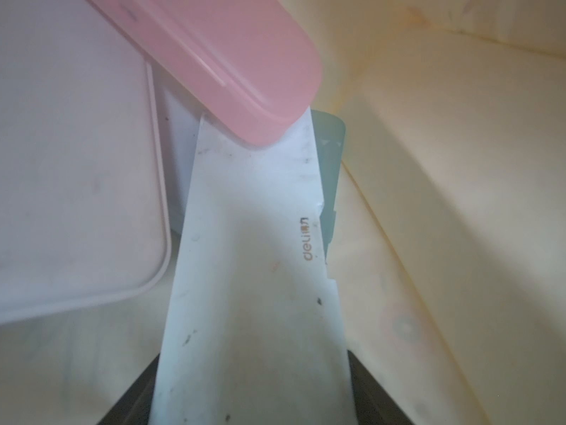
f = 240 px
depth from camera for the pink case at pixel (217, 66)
approx. 0.100 m
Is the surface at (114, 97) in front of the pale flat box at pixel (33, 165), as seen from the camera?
no
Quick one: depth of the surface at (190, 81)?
approx. 0.104 m
